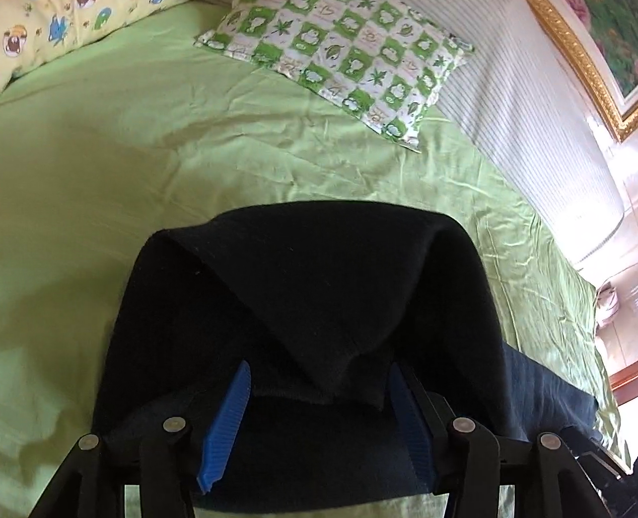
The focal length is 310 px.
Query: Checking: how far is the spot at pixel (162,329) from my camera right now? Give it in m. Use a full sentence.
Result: The distance from the camera to the spot at pixel (162,329) is 0.130 metres.
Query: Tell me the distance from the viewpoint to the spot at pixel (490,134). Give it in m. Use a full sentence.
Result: In this image, the depth of the spot at pixel (490,134) is roughly 0.517 metres.
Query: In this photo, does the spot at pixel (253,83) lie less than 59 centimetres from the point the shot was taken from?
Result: Yep
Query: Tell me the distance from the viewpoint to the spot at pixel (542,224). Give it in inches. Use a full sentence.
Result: Looking through the camera, the spot at pixel (542,224) is about 24.5 inches away.
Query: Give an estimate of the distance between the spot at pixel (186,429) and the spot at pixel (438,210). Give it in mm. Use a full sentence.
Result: A straight line from the spot at pixel (186,429) to the spot at pixel (438,210) would be 429 millimetres long.
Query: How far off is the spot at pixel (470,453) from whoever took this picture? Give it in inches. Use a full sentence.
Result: The spot at pixel (470,453) sits 2.3 inches from the camera.
